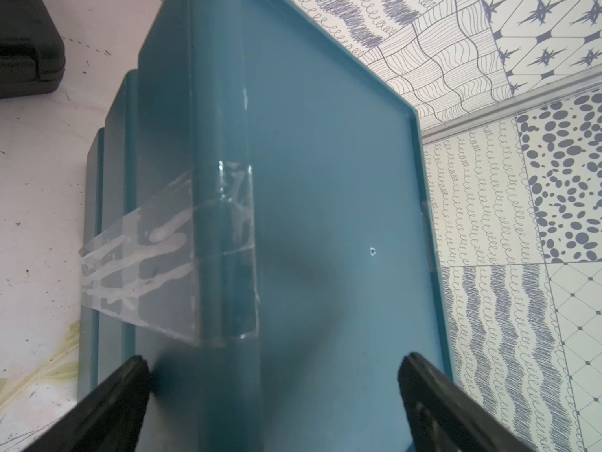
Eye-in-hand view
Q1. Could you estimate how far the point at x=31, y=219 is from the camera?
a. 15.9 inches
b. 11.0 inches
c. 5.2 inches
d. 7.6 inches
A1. d

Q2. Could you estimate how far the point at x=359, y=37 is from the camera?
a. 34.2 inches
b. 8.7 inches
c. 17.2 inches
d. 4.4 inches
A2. c

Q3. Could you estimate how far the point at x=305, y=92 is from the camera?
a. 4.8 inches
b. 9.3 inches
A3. a

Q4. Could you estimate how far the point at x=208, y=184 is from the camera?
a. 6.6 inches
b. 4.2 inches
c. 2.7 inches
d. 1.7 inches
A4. c

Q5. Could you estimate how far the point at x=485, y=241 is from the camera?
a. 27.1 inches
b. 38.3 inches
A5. a

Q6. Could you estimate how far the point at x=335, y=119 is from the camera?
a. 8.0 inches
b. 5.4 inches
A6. b

